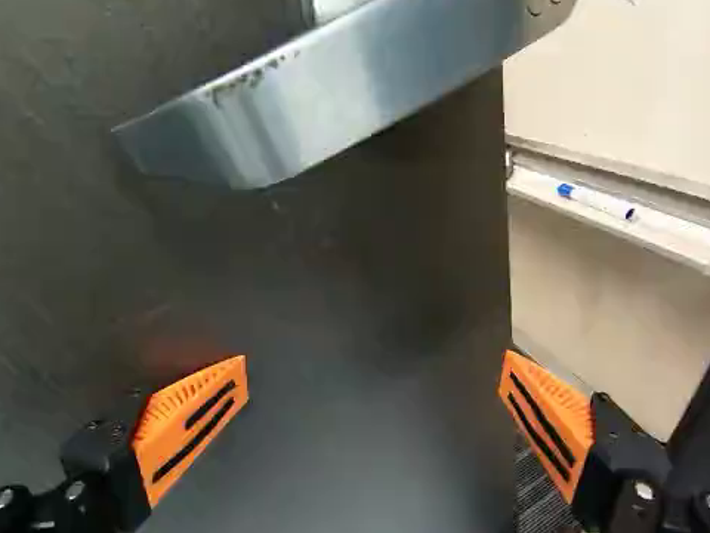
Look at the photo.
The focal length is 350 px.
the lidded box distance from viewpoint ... Not in this picture.
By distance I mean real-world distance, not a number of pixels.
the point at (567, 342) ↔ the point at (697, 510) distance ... 1.010 m.
